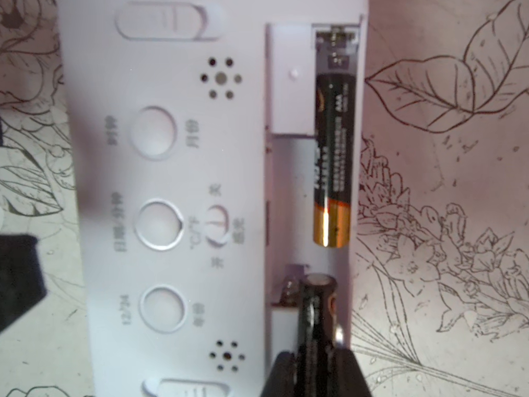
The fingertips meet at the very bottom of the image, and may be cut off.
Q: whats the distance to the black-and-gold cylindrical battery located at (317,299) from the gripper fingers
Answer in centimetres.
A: I'd put it at 2.2 cm.
